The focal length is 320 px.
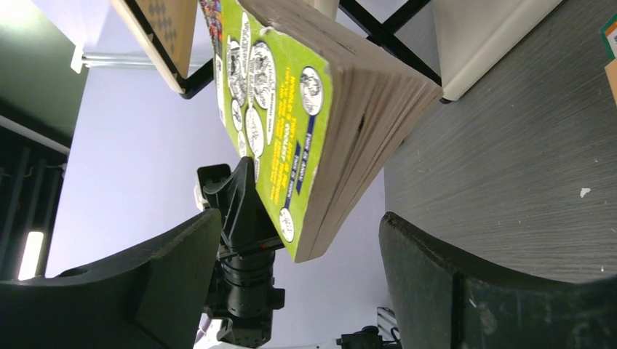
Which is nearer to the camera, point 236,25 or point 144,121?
point 236,25

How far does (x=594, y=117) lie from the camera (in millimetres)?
255

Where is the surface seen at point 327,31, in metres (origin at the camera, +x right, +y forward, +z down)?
(0.012, 0.165, -0.077)

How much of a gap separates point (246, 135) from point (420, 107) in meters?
0.134

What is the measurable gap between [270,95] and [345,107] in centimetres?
6.8

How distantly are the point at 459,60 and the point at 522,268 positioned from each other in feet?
0.901

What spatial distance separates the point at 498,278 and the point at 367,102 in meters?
0.089

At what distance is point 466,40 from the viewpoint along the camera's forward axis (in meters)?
0.408

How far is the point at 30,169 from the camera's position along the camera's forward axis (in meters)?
2.168

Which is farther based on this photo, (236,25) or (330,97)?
(236,25)

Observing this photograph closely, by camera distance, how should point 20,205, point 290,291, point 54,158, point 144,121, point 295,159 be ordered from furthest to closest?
point 54,158 > point 20,205 > point 144,121 > point 290,291 > point 295,159

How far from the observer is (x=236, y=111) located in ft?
0.822

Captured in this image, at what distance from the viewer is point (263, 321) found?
0.375m

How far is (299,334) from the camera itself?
0.825 metres

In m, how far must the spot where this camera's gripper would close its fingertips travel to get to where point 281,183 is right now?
0.049

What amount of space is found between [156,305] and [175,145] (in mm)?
918

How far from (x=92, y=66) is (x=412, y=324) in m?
1.249

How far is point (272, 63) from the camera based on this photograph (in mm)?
175

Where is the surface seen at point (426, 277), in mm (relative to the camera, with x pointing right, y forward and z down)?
(36, 92, 29)

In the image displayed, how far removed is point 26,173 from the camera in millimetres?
2126

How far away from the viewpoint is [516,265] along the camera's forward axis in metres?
0.339

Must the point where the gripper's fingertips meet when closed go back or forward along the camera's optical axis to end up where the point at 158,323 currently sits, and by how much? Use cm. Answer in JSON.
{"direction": "back", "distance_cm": 6.3}

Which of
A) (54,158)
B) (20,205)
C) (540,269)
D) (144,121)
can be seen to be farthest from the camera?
(54,158)

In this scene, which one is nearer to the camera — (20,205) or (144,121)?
(144,121)

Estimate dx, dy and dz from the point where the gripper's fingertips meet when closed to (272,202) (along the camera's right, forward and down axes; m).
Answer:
(-0.019, 0.067, -0.002)

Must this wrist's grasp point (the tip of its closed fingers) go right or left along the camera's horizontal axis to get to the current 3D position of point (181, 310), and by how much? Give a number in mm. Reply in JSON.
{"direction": "left", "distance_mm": 37}

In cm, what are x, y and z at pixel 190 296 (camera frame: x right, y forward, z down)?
(-4.0, 11.1, 4.2)
